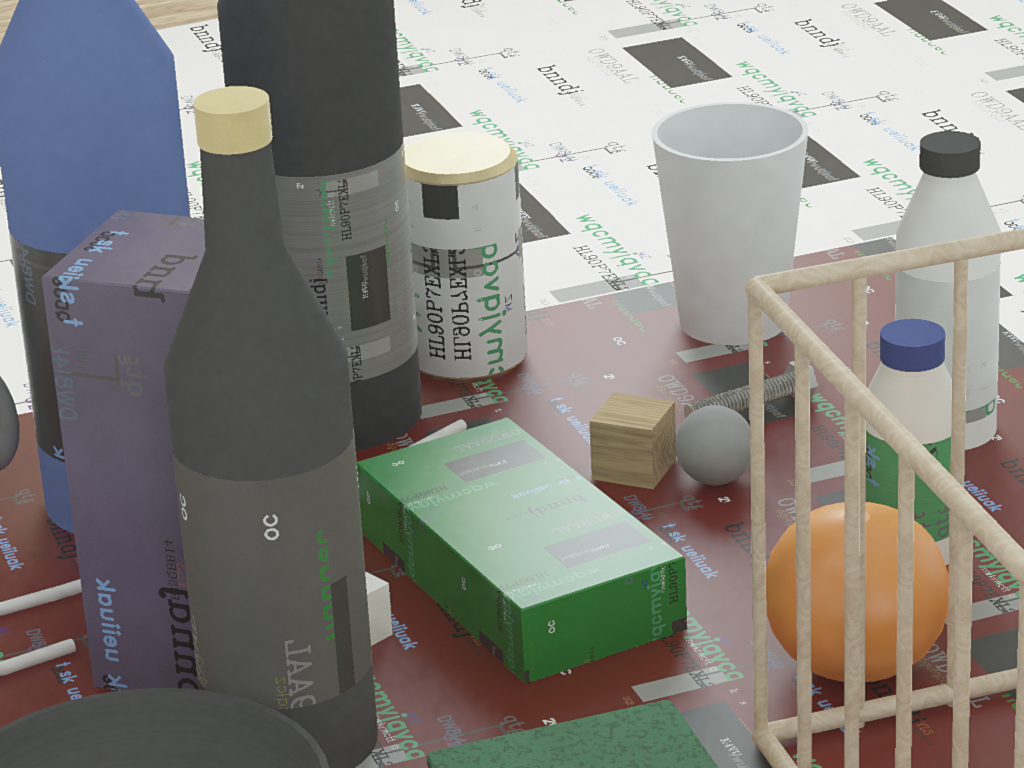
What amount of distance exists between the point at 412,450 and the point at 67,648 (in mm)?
199

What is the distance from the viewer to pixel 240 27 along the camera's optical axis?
1.498m

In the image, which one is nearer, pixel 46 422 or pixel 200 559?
pixel 200 559

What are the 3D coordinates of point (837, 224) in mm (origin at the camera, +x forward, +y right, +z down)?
(3338, 354, -173)

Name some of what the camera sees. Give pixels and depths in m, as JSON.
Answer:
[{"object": "can", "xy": [466, 256], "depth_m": 1.618}, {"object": "block", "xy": [633, 440], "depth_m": 1.531}]

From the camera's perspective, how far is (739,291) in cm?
166.2

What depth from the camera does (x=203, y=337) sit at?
123.7 centimetres

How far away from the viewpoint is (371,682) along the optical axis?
4.366 feet

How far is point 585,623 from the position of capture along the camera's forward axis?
1.384 meters

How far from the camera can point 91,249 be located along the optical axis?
1326 mm

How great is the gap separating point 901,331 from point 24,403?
5.745ft

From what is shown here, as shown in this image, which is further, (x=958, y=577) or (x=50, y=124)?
(x=50, y=124)

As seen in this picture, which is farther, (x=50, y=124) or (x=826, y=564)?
(x=50, y=124)

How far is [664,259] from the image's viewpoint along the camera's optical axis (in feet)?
10.753

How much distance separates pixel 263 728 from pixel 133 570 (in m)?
0.113

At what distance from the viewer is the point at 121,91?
1421 millimetres

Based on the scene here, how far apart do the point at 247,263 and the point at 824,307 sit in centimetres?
56.4

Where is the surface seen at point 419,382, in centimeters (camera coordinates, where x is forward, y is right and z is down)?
(161.6, -4.9, -0.1)
